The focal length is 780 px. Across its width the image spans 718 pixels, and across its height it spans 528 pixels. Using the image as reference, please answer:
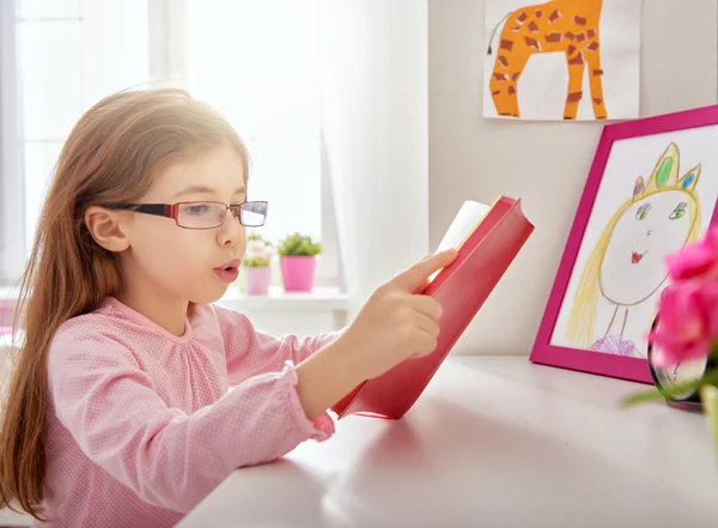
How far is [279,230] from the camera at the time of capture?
8.00 feet

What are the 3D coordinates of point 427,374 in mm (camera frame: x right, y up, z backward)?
(74, -118, -835)

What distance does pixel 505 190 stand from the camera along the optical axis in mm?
1314

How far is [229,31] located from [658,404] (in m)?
1.80

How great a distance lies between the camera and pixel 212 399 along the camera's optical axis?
104cm

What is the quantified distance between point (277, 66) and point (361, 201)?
0.79 meters

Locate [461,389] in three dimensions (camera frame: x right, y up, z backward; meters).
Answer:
(0.13, -0.16, -1.01)

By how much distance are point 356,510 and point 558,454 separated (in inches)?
9.2

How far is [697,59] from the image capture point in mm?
1272

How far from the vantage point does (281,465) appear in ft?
2.12

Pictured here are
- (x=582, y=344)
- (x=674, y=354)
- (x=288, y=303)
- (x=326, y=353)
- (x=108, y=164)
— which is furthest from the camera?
(x=288, y=303)

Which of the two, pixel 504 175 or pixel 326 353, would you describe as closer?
pixel 326 353

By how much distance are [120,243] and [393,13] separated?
0.94m

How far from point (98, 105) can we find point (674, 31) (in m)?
0.91

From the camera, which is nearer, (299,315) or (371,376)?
(371,376)

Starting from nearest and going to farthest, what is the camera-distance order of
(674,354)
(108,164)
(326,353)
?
(674,354), (326,353), (108,164)

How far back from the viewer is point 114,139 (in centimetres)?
97

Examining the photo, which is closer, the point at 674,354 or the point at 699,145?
the point at 674,354

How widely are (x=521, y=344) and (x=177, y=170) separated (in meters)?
0.67

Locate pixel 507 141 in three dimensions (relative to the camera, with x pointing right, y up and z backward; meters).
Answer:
(0.25, 0.21, -1.31)

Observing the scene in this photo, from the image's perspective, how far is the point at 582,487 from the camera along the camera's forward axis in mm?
573

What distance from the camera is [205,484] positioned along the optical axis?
677mm

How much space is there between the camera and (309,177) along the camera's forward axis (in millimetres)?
2416
